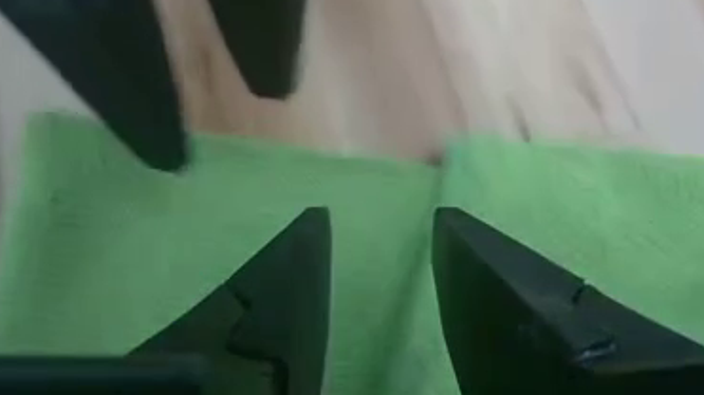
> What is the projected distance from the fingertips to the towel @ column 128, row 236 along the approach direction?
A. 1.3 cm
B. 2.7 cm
B.
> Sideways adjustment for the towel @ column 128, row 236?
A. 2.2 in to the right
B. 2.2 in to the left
B.
